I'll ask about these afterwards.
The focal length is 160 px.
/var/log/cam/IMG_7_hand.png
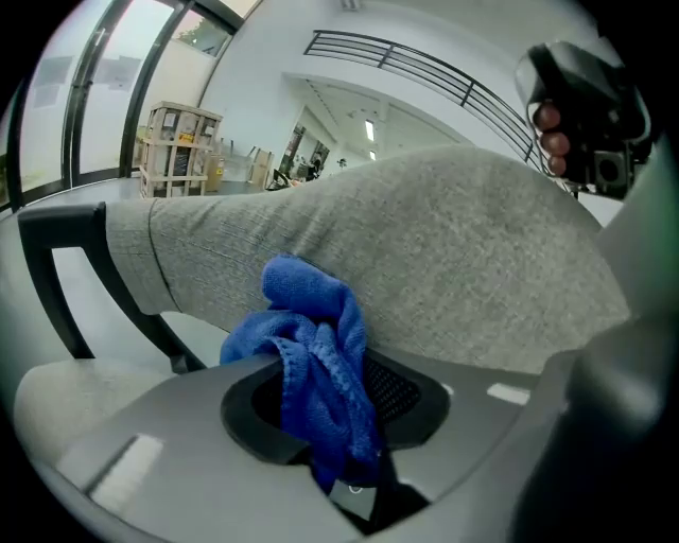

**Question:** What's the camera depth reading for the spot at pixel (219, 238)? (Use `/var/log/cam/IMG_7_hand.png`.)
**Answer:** 10.6 cm

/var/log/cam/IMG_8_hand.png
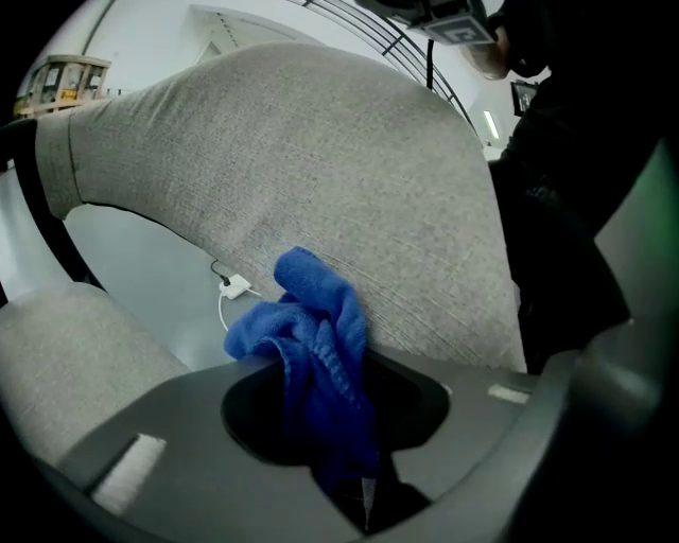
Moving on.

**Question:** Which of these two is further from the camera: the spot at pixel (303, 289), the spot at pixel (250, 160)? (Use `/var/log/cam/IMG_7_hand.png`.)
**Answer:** The spot at pixel (250, 160)

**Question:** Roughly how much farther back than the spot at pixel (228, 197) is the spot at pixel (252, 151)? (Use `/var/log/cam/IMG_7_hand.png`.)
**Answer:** 230.5 cm

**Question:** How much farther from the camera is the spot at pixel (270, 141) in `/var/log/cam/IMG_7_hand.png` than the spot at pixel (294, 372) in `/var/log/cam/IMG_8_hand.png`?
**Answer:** 277.1 cm

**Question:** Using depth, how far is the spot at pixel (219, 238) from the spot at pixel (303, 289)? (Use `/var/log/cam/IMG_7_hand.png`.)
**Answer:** 7.6 cm

